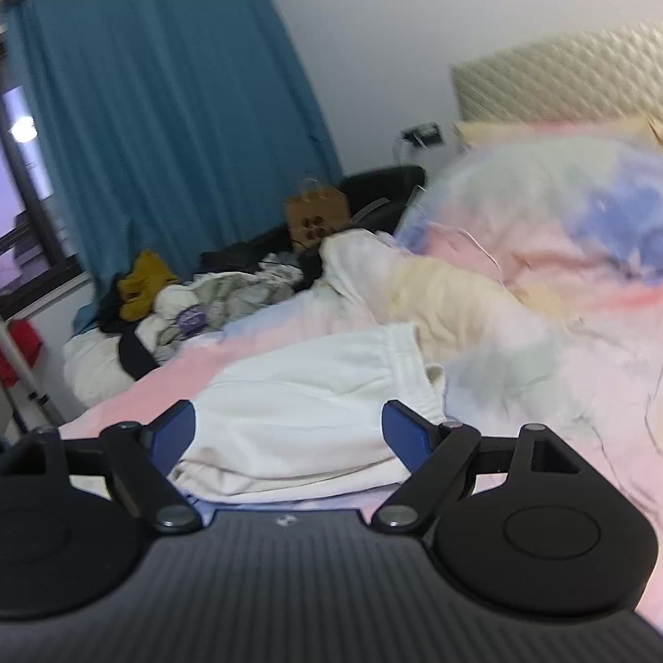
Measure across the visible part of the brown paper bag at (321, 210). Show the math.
Real size ≈ 29.8 cm
Edges: (288, 227), (346, 198)
Size in the image = √((346 - 288)² + (227 - 198)²) = 65 px
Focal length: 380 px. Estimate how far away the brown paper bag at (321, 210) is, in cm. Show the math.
Distance = focal length · real size / size in the image = 380 · 29.8 / 65 = 174.2 cm
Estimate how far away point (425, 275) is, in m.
0.593
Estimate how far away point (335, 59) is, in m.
1.521
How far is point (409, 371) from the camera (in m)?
0.404
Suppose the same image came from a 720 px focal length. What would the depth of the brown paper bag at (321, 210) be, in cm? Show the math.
Distance = focal length · real size / size in the image = 720 · 29.8 / 65 = 330.1 cm
